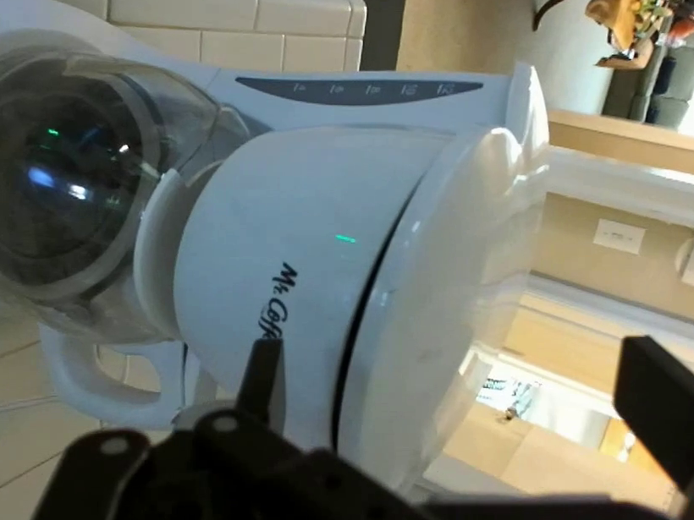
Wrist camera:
(1) What's the spatial distance between the spot at column 5, row 74 and the spot at column 96, row 306 (cm)? Format: JSON
Solution: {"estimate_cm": 11.8}
(2) Depth-wise, the spot at column 217, row 287 or the spot at column 581, row 50: which comes first? Format: JSON
Solution: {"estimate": "spot at column 217, row 287"}
(3) Is the spot at column 96, row 306 more than 43 cm from where the picture was taken? Format: JSON
Solution: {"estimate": false}
(4) In this picture, how far from the camera is the spot at column 568, row 31 (cm)? Format: JSON
Solution: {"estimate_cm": 522.9}
(5) I want to know how far the spot at column 654, row 72 is from the spot at column 568, row 31. Give it in cm. Format: JSON
Solution: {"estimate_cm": 116.8}
(6) Tell me the distance from the camera to the spot at column 5, row 74. Give it in cm. Format: JSON
Solution: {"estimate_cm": 29.8}
(7) the depth at the spot at column 654, row 72 (cm)? Format: JSON
Solution: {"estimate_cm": 581.3}
(8) What's the z-distance of the spot at column 511, row 503 from the camera (cm)? Format: JSON
Solution: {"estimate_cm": 9.5}
